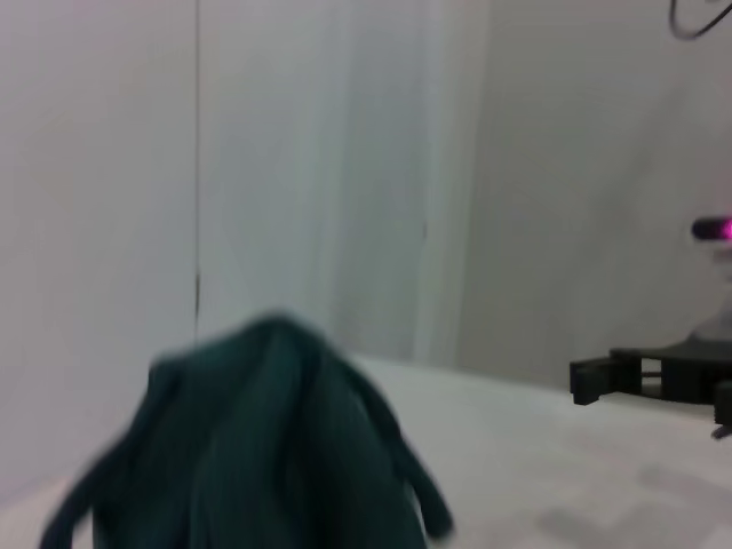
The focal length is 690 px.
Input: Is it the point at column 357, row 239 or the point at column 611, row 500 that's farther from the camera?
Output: the point at column 357, row 239
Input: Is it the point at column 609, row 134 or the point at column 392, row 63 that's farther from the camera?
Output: the point at column 609, row 134
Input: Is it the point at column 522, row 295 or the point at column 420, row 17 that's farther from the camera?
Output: the point at column 522, row 295
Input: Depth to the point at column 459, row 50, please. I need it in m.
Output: around 1.278 m
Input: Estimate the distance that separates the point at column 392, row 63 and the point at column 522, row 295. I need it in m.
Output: around 0.719 m
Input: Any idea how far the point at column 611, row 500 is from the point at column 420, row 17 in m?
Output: around 0.778 m
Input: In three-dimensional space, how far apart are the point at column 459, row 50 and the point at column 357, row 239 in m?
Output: around 0.484 m
